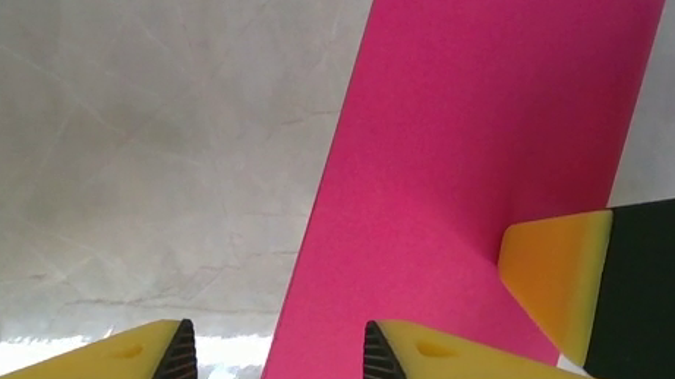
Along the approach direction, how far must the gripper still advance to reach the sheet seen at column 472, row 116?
Roughly 2.9 inches
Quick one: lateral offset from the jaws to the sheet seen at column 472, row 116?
Right 2.1 inches
